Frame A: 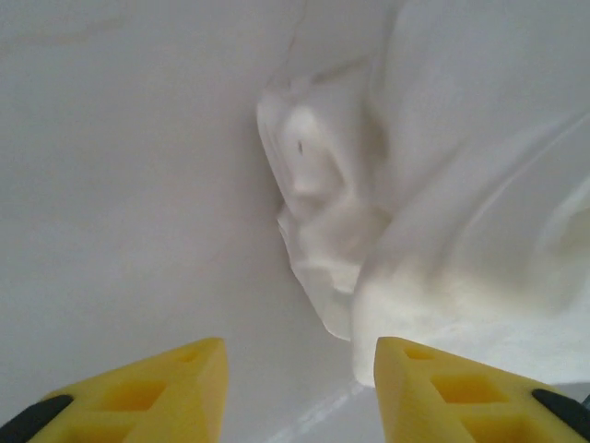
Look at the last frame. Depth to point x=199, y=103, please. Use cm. 24.4 cm or so.
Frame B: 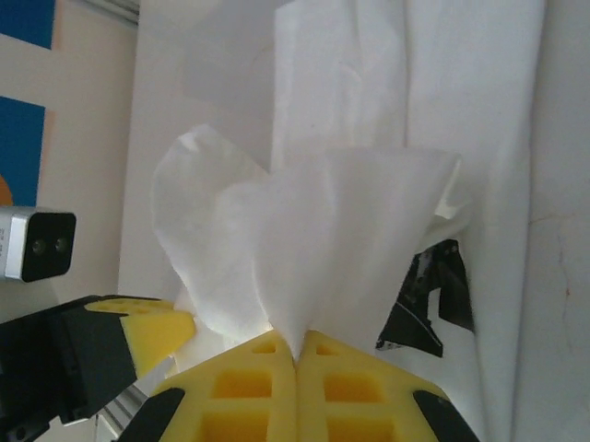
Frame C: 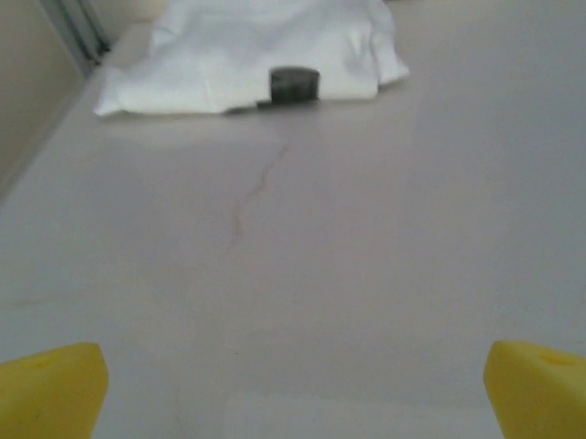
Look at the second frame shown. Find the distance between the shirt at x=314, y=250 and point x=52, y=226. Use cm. The distance is about 18.6 cm.
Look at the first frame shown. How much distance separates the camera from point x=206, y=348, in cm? Estimated at 8.4 cm.
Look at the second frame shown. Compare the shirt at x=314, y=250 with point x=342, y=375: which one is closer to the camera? Point x=342, y=375 is nearer the lens.
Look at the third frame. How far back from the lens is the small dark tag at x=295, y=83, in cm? Maybe 28.1 cm.
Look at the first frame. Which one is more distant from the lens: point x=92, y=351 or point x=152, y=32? Point x=152, y=32, I'd say.
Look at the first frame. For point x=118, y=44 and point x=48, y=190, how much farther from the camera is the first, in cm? 3.1 cm behind.
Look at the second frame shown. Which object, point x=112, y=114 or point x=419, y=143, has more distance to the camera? I'd go with point x=112, y=114.
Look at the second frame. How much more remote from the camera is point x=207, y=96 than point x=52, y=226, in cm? Estimated 22.9 cm.
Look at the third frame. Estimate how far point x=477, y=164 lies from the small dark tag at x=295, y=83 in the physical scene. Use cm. About 13.7 cm.
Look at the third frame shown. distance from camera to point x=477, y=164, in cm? Approximately 24.7 cm.
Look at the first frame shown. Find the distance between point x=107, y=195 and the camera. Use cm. It's 20.9 cm away.
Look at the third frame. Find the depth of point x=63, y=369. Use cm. I'd say 7.8 cm.
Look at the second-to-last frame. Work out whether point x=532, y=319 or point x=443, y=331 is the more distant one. I'd go with point x=443, y=331.
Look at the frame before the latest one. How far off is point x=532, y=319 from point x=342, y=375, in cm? Roughly 14.4 cm.
